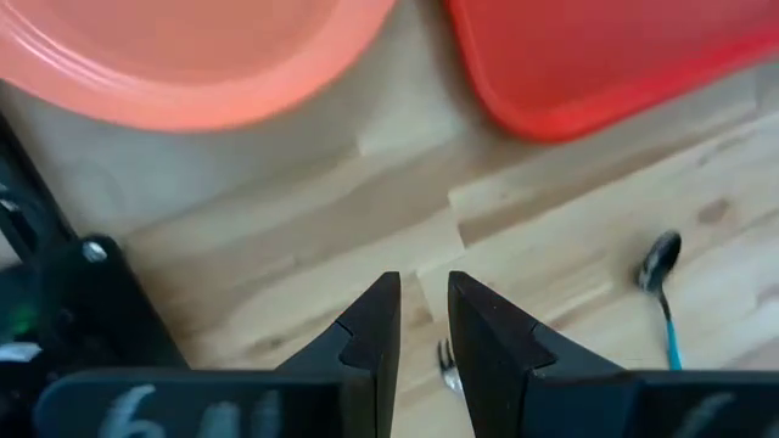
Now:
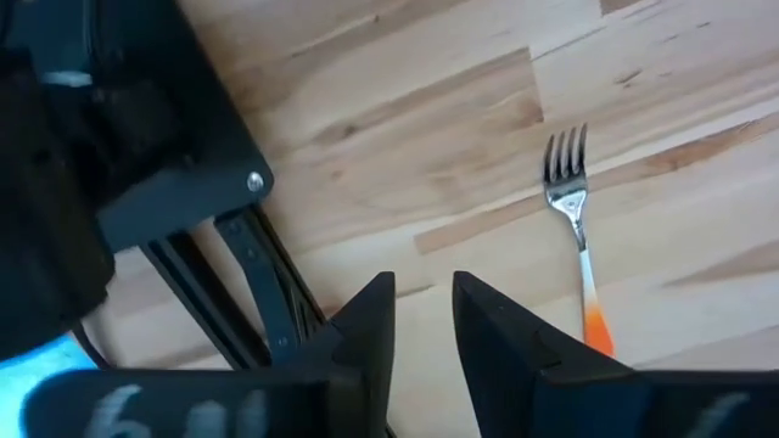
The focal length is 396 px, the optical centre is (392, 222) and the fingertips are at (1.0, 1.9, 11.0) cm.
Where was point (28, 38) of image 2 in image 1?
out of view
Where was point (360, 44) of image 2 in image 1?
[281, 278]
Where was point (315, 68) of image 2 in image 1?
[245, 298]
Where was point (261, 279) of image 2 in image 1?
out of view
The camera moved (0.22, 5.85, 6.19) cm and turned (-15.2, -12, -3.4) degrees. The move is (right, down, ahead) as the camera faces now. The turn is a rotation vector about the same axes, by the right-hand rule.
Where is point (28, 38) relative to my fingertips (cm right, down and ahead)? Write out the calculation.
Same point in image 1: out of view, so can't triangulate
Estimated depth: about 18.7 cm
Right of the camera: about -17.4 cm
Down from the camera: about -8.8 cm
Offset = (right, down, depth) - fingertips = (-17.4, -8.8, 18.7) - (1.0, 1.9, 11.0) = (-18.4, -10.7, 7.7) cm
Between the fingers? no
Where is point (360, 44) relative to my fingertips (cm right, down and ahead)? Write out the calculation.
Same point in image 1: (281, 278)
Lens distortion: small
With the camera's turn undone = (281, 278) rotated by (15.2, 12, 3.4) degrees = (367, 168)
Shift in y = 168 - 44 = 124 px
Pixels from centre = 168 - 222 = -54 px
Depth = (focal length * move down - pixels from centre * move ahead) / shift = (396 * 5.85 - (-54) * 6.19) / 124 = (2316.6 - (-334.26)) / 124 = 2650.86 / 124 = 21.4 cm
Right of the camera = (x - centre x) * depth / focal length = (360 - 392) * 21.4 / 396 = -1.7 cm
Down from the camera = (y - centre y) * depth / focal length = (44 - 222) * 21.4 / 396 = -9.6 cm
Offset = (right, down, depth) - fingertips = (-1.7, -9.6, 21.4) - (1.0, 1.9, 11.0) = (-2.7, -11.5, 10.4) cm
Between the fingers? no
